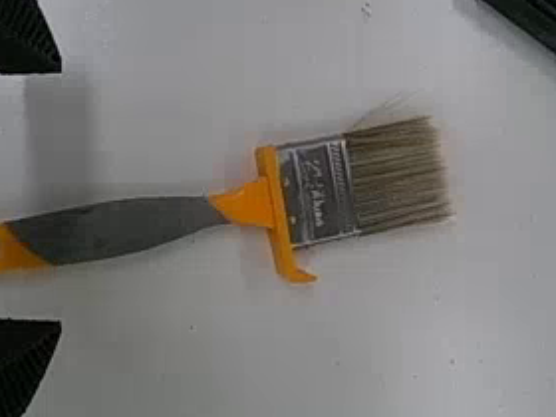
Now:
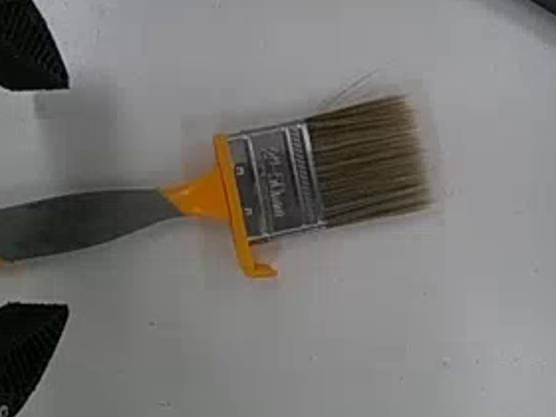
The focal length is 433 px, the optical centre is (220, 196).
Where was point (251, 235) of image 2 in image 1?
[294, 242]
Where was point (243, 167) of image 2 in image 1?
[288, 178]
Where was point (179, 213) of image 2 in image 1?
[224, 220]
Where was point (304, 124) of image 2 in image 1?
[343, 139]
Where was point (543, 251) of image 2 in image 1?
[541, 261]
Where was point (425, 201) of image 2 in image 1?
[446, 214]
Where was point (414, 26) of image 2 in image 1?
[435, 54]
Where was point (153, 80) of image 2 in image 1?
[200, 91]
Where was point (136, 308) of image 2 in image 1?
[176, 314]
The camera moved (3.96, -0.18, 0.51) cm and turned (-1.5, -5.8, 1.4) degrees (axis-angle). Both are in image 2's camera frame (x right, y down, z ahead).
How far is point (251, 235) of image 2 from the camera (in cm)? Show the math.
In image 1: (294, 242)
Lens distortion: small
Without the rotation = (294, 242) rotated by (1.5, 5.8, -1.4) degrees = (341, 229)
Disparity in x = 341 - 251 = 90 px
Pixels from centre = 341 - 220 = 121 px
Depth = (focal length × move right - pixels from centre × move ahead) / disparity = (433 × 3.96 - 121 × 0.51) / 90 = (1714.68 - 61.71) / 90 = 1652.97 / 90 = 18.4 cm
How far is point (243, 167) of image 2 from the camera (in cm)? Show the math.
In image 1: (288, 178)
Lens distortion: small
Without the rotation = (288, 178) rotated by (1.5, 5.8, -1.4) degrees = (333, 164)
Disparity in x = 333 - 243 = 90 px
Pixels from centre = 333 - 220 = 113 px
Depth = (focal length × move right - pixels from centre × move ahead) / disparity = (433 × 3.96 - 113 × 0.51) / 90 = (1714.68 - 57.63) / 90 = 1657.05 / 90 = 18.4 cm
